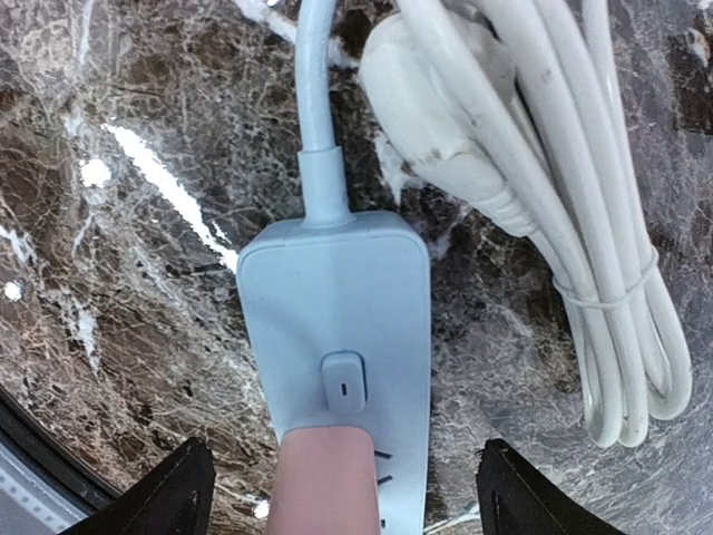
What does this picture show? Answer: A light blue power strip lies on a shiny brown and grey veined surface beside a bundled white cable, with a rounded pink object over the strip and dark gripper tips at the bottom.
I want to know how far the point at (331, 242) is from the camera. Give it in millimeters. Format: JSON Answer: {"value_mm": 80}
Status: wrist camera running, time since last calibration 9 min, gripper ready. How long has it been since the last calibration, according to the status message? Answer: It has been 9 minutes since the last calibration.
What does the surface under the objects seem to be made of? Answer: It seems to be made of polished marble or a similar stone.
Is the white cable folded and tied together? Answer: Yes, the white cable is folded and tied into a bundle.
